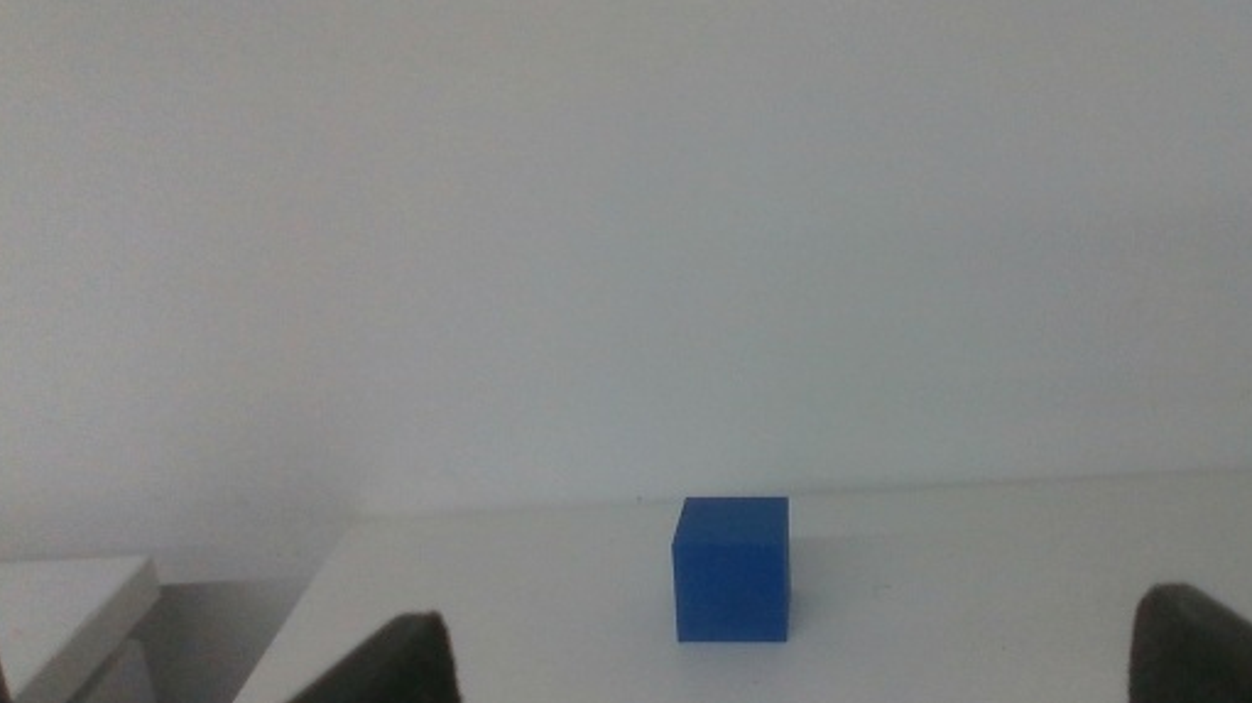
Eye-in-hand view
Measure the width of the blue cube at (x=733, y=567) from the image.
About 0.051 m across.

